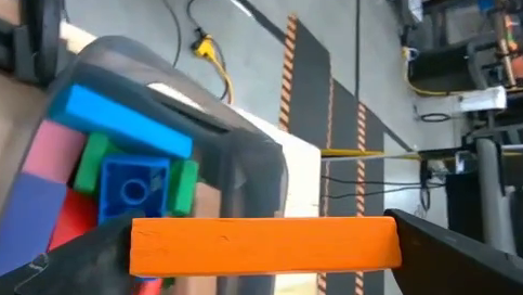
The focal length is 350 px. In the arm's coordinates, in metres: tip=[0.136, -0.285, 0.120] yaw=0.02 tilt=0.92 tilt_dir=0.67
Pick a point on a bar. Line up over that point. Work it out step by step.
Bar: at (264, 245)
Where the gripper would land: (271, 228)
Gap right in the picture ≈ -0.017 m
Gap up in the picture ≈ -0.004 m
Picture right, in the arm's axes = (cos(yaw), sin(yaw)) = (cos(0.02), sin(0.02)) = (1.000, 0.020)
Picture up, in the arm's axes = (-sin(yaw), cos(yaw)) = (-0.020, 1.000)
Move = gap right × picture right + gap up × picture up = -0.017 × (1.000, 0.020) + (-0.004) × (-0.020, 1.000) = (-0.017, -0.004) m
New position = tip + move = (0.136, -0.285) + (-0.017, -0.004) = (0.119, -0.289) m
Length of the move = √((-0.017)² + (-0.004)²) = 0.017 m
Lined up before moving (within 0.02 m)? 0.017 < 0.02, so yes
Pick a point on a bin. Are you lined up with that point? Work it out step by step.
Bin: at (250, 209)
Where the gripper would land: (271, 228)
Gap right in the picture ≈ 0.126 m, ignoring height (the point only appears left of the landing spot because of the viewpoint)
Gap up in the picture ≈ 0.009 m
Picture right, in the arm's axes = (cos(yaw), sin(yaw)) = (cos(0.02), sin(0.02)) = (1.000, 0.020)
Picture up, in the arm's axes = (-sin(yaw), cos(yaw)) = (-0.020, 1.000)
Move = gap right × picture right + gap up × picture up = 0.126 × (1.000, 0.020) + 0.009 × (-0.020, 1.000) = (0.126, 0.012) m
New position = tip + move = (0.136, -0.285) + (0.126, 0.012) = (0.262, -0.273) m
Length of the move = √(0.126² + 0.012²) = 0.127 m
Lined up (within 0.02 m)? 0.127 ≥ 0.02, so no
